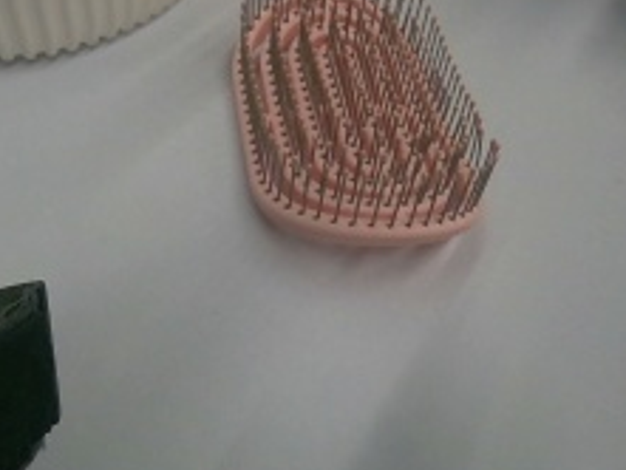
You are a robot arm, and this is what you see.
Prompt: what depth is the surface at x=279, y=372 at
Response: Approximately 15.7cm

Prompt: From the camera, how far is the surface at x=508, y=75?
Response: Approximately 25.3cm

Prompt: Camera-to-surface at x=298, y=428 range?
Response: Approximately 14.8cm

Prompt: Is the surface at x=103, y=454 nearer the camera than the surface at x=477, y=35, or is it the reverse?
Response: The surface at x=103, y=454

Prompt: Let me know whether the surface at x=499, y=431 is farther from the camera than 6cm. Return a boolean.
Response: True

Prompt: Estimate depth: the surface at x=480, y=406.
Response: Approximately 15.9cm

